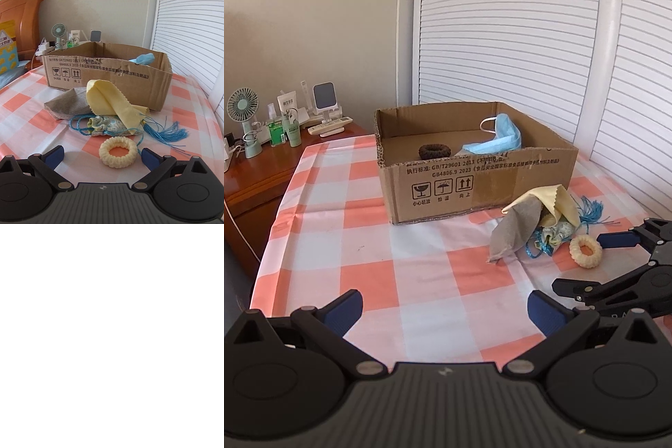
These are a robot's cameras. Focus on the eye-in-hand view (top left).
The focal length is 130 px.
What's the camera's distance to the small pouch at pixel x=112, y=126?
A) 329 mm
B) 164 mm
B
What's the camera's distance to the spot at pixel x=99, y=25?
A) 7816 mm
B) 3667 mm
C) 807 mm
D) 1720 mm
C
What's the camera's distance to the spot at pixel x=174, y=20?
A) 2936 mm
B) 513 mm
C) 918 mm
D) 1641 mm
B
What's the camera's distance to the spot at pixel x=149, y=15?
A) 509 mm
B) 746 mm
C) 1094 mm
B
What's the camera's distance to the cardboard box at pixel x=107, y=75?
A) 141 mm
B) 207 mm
B
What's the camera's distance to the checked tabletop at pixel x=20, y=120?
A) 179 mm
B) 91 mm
A
